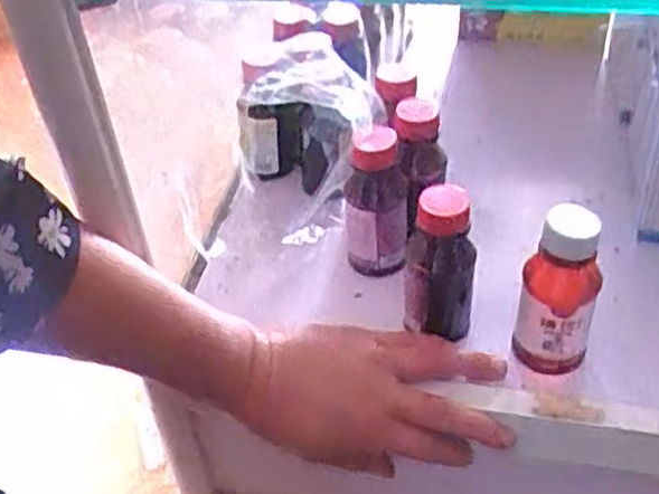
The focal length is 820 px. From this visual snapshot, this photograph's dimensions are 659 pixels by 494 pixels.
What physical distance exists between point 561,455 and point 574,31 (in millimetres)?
446

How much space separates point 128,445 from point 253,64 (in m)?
0.345

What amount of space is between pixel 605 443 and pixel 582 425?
0.020 m

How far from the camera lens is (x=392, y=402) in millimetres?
480

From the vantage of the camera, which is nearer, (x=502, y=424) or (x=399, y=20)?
(x=502, y=424)

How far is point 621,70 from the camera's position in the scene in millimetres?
807

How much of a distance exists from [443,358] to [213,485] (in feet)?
0.750

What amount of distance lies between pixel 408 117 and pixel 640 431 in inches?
9.36

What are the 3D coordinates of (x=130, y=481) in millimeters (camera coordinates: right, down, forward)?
(-170, 200, 692)

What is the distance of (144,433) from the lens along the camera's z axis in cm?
72.3

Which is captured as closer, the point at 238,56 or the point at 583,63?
the point at 238,56

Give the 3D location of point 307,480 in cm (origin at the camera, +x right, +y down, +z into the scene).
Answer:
(-1.6, 16.5, 58.1)

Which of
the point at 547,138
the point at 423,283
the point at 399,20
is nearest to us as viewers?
the point at 423,283

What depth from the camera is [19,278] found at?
1.181 feet

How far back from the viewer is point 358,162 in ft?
1.782

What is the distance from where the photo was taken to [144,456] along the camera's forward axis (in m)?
0.711

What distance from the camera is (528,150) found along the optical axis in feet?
3.628

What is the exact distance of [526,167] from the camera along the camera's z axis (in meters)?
1.139

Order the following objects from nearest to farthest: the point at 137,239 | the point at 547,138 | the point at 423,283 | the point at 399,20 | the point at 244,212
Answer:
the point at 137,239, the point at 423,283, the point at 244,212, the point at 399,20, the point at 547,138

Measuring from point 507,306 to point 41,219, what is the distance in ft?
1.045

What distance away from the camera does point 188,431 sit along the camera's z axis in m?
0.580

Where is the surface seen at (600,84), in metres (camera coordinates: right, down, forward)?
(0.279, -0.168, 0.860)

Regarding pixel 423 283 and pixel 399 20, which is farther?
pixel 399 20
